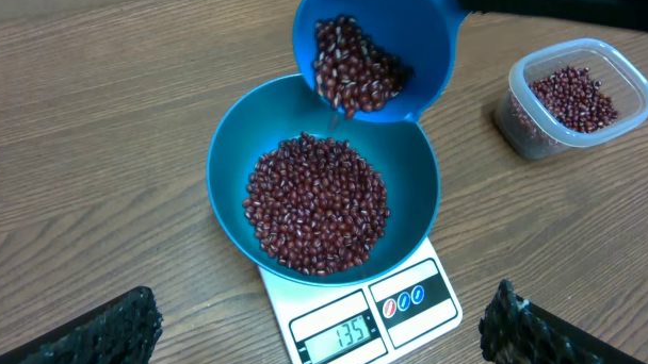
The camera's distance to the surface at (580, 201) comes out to 38.7cm.
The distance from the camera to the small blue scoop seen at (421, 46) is 18.2cm.
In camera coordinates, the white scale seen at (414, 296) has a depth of 29.8cm.
